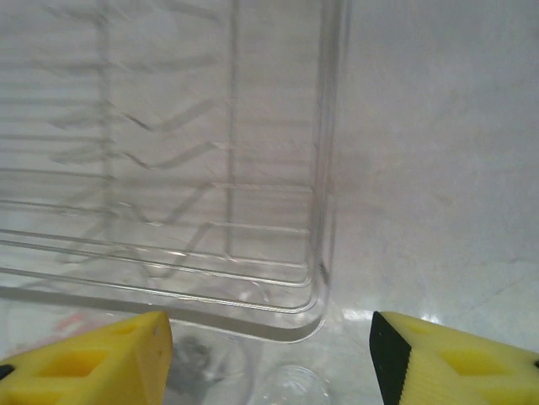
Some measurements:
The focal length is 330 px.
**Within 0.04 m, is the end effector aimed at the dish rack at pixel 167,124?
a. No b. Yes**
a

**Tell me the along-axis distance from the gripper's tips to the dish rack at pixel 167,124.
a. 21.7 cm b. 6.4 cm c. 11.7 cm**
a

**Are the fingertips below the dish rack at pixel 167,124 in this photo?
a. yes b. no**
a

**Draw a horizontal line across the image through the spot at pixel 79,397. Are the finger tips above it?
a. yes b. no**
a

